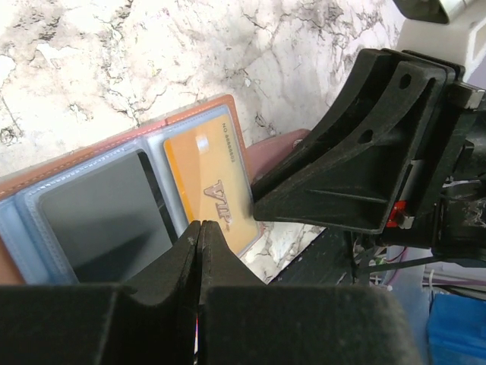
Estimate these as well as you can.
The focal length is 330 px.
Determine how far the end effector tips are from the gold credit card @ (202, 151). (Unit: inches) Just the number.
2.1
